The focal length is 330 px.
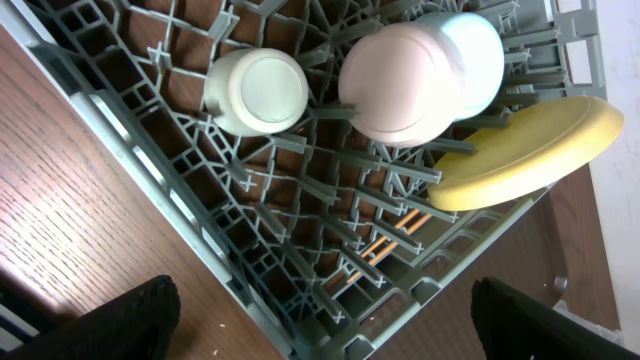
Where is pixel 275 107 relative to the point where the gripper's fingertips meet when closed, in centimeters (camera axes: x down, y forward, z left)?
(-8.6, 13.7, 3.2)

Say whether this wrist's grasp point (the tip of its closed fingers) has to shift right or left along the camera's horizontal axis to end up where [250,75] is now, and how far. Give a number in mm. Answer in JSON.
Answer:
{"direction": "left", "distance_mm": 48}

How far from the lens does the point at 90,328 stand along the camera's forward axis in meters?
0.064

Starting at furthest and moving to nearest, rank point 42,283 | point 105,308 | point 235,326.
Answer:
1. point 235,326
2. point 42,283
3. point 105,308

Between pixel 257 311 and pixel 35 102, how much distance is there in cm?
24.6

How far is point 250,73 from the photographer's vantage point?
221 mm

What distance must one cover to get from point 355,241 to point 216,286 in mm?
158

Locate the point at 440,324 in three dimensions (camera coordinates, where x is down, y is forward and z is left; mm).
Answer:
(227, 510, -187)

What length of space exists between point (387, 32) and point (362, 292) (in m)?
0.288

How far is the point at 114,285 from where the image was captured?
31.0 centimetres

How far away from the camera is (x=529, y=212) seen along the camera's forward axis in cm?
55.1

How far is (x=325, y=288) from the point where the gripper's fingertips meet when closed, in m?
0.325

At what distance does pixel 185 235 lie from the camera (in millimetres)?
225

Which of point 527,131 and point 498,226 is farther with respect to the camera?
point 498,226

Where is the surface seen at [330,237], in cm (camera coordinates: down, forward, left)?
(6.8, 39.0, -1.0)

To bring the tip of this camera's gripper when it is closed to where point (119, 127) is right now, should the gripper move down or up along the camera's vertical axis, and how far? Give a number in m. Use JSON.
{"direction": "up", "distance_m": 0.070}

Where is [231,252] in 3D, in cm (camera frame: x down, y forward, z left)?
(7.5, 33.9, 9.5)

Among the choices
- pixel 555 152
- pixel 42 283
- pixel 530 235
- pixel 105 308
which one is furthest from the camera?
pixel 530 235

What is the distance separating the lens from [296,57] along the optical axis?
32.4 cm

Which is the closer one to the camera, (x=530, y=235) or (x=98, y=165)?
(x=98, y=165)

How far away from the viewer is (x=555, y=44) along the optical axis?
0.419 metres

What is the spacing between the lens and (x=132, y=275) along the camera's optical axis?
0.315m

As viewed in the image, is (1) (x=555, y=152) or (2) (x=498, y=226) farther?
(2) (x=498, y=226)

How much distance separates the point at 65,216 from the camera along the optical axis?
0.931ft

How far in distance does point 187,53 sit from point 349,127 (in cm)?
17.8

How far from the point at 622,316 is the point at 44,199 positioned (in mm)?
1128

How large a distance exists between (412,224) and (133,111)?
1.133 ft
